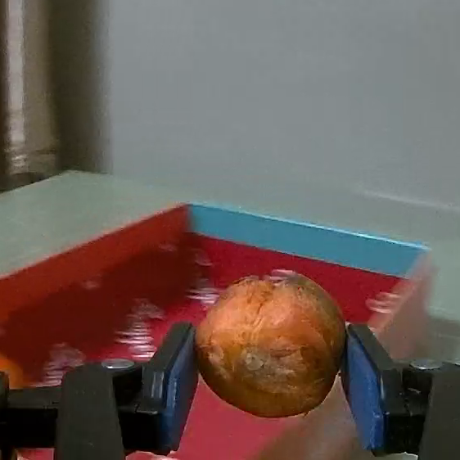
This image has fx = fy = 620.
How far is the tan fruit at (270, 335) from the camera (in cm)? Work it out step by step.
Physical size: about 2.8 cm
Endpoints: (270, 278), (270, 417)
Apparent size = 417 - 278 = 139 px
Depth = focal length * physical size / apparent size = 620 * 2.8 / 139 = 12.5 cm
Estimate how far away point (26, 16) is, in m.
0.67
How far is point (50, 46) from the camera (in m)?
0.77
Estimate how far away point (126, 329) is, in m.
0.35
